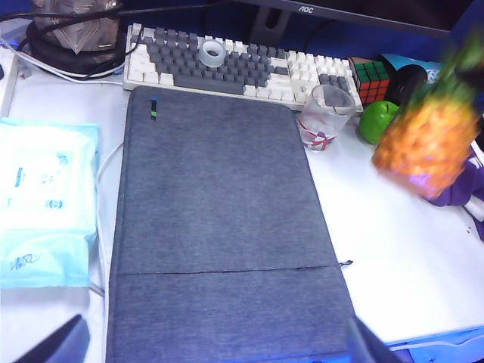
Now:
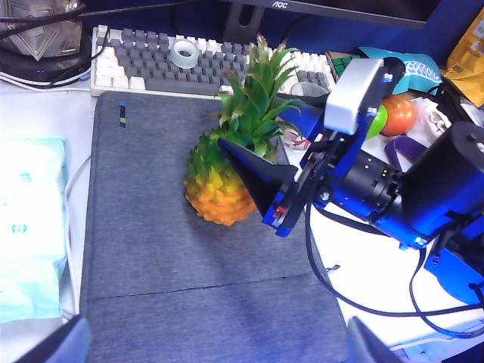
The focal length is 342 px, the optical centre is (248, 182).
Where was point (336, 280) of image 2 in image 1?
[348, 275]
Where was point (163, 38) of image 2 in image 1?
[193, 37]
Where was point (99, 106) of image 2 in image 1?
[132, 99]
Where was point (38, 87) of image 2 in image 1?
[76, 78]
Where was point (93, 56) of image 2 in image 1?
[127, 52]
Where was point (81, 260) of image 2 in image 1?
[111, 239]
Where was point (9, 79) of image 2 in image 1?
[51, 70]
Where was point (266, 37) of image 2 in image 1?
[291, 40]
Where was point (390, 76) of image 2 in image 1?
moved
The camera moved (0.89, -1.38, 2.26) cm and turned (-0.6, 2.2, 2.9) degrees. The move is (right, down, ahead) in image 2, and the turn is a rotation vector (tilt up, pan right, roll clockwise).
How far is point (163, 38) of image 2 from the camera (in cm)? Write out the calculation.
Match in image 1: (193, 37)
Lens distortion: small
With the camera's turn undone = (193, 37) rotated by (0.6, -2.2, -2.9) degrees = (172, 35)
Parallax in x = 172 - 163 = 9 px, too small to triangulate
Estimated depth: about 59.0 cm
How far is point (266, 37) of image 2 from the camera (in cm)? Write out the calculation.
Match in image 1: (291, 40)
Lens distortion: small
With the camera's turn undone = (291, 40) rotated by (0.6, -2.2, -2.9) degrees = (271, 35)
Parallax in x = 271 - 266 = 5 px, too small to triangulate
Estimated depth: about 69.2 cm
